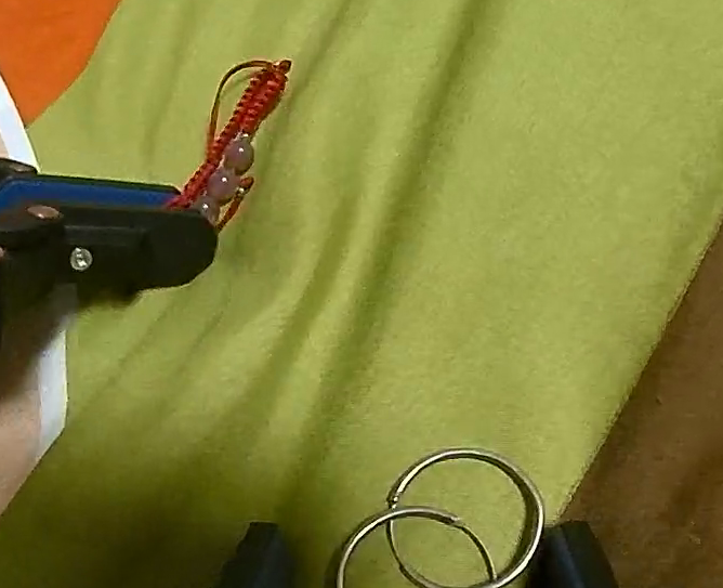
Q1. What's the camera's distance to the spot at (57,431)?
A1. 13.2 centimeters

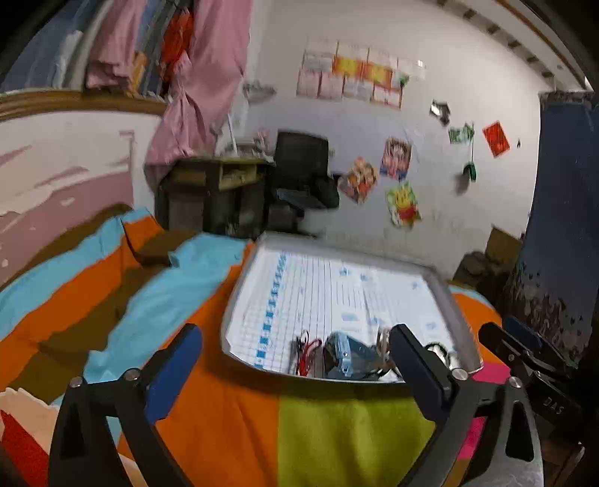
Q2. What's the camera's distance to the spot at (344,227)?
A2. 206.9 centimeters

